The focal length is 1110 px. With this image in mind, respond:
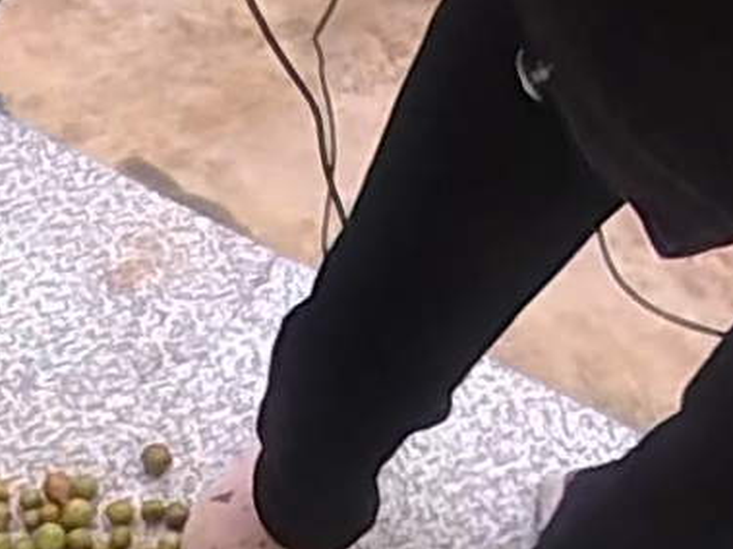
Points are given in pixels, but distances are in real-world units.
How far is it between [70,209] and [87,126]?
433 millimetres

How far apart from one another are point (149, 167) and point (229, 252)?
1.404 ft

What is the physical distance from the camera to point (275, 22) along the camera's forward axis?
185.9cm

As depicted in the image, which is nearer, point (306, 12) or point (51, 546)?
point (51, 546)

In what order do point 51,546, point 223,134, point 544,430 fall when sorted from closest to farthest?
point 51,546, point 544,430, point 223,134

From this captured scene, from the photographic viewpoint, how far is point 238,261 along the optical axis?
4.265 ft

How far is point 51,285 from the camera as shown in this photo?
126.3 cm

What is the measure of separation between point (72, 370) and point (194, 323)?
0.477 ft

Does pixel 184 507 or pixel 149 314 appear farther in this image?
pixel 149 314

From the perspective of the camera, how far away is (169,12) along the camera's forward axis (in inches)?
71.15

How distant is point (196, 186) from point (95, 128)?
0.194 meters

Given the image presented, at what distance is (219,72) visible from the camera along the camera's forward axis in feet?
5.800

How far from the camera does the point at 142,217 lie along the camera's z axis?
131.0 centimetres

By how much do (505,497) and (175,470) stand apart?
347 mm

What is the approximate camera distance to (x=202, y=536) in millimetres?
1065

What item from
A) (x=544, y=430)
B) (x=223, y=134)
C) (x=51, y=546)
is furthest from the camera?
(x=223, y=134)

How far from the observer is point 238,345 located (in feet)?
4.077

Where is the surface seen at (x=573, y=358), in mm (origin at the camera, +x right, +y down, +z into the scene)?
(280, 114, 1526)

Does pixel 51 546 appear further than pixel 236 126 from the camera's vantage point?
No

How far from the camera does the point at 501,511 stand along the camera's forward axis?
116.1 cm

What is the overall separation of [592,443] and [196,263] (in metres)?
0.491

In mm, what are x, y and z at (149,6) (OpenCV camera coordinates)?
(-357, -442, 1805)

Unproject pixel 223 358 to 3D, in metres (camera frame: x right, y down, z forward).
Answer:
(-0.160, 0.094, 1.232)
